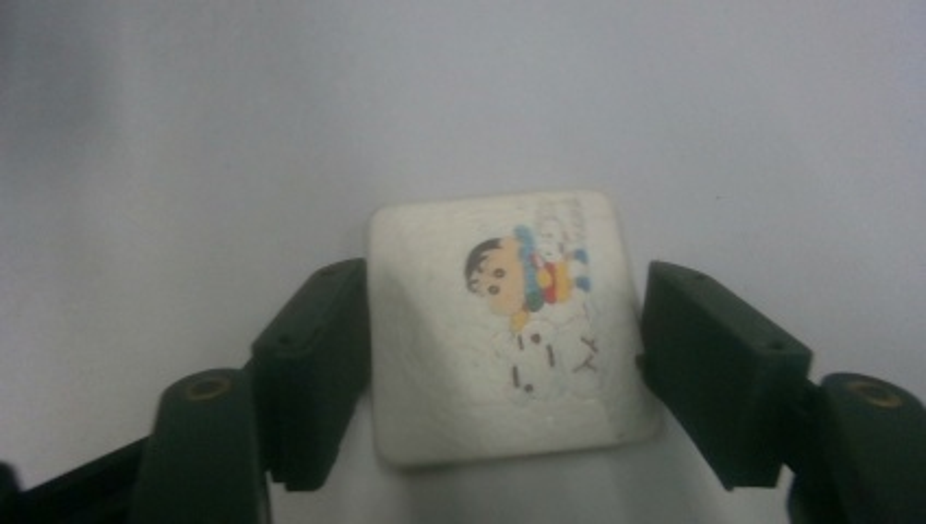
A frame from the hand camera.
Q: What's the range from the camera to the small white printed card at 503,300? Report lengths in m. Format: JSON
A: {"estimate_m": 0.104}
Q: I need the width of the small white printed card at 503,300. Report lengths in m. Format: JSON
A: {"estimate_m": 0.050}
